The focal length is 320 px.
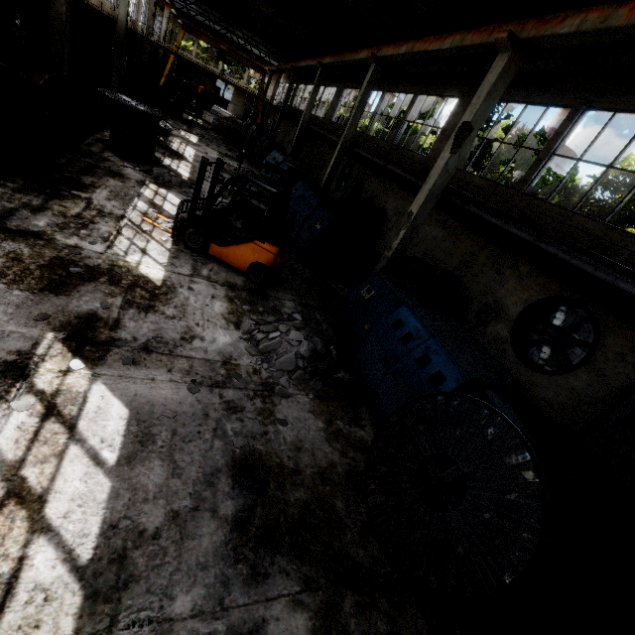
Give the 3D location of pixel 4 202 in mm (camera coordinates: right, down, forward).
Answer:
(-6459, -2364, 6551)

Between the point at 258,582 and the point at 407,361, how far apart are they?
149 inches

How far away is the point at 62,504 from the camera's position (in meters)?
3.05

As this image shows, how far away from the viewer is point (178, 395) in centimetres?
458

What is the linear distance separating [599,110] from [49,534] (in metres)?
14.3

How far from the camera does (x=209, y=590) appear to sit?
2.99 meters

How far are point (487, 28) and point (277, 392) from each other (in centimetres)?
1176

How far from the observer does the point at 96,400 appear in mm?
4016

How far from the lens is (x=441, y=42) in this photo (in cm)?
1098

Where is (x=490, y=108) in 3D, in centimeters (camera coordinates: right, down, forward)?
(488, -588, 895)

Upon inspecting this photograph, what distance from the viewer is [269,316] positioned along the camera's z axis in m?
7.36

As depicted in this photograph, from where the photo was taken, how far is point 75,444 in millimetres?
3508

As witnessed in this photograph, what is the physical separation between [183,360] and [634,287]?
788 centimetres

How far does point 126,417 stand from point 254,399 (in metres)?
1.79

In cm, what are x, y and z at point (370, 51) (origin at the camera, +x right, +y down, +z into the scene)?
(267, -1340, 1597)

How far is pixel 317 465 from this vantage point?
4613mm

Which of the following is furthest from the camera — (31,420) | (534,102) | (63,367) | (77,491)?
(534,102)

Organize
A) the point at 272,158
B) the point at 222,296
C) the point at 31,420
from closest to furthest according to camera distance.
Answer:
1. the point at 31,420
2. the point at 222,296
3. the point at 272,158

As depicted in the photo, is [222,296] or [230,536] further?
[222,296]

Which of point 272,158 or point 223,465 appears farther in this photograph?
point 272,158

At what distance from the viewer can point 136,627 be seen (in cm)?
261

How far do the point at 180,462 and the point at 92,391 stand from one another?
4.90ft

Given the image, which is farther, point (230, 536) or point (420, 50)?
point (420, 50)
